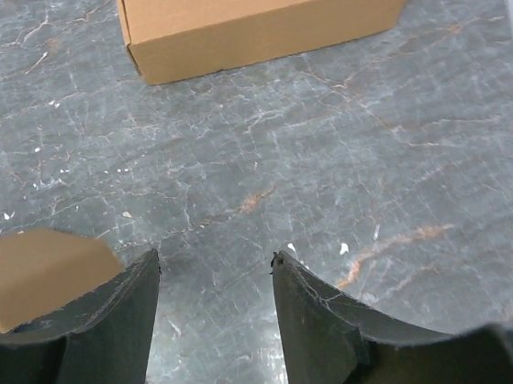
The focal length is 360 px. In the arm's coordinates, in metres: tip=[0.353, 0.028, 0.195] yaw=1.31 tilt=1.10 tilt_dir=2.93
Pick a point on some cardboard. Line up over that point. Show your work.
Cardboard: at (179, 38)
Spot straight below the gripper: (236, 279)
Error right in the picture ≈ -0.046 m
Error up in the picture ≈ 0.209 m
Picture right, in the arm's axes = (cos(yaw), sin(yaw)) = (cos(1.31), sin(1.31)) = (0.258, 0.966)
Picture up, in the arm's axes = (-sin(yaw), cos(yaw)) = (-0.966, 0.258)
Move = error right · picture right + error up · picture up = -0.046 · (0.258, 0.966) + 0.209 · (-0.966, 0.258) = (-0.214, 0.009) m
Target = tip + move = (0.353, 0.028) + (-0.214, 0.009) = (0.139, 0.037) m
Distance to move = √((-0.214)² + 0.009²) = 0.214 m
Lined up already (within 0.02 m)? 0.214 ≥ 0.02, so no
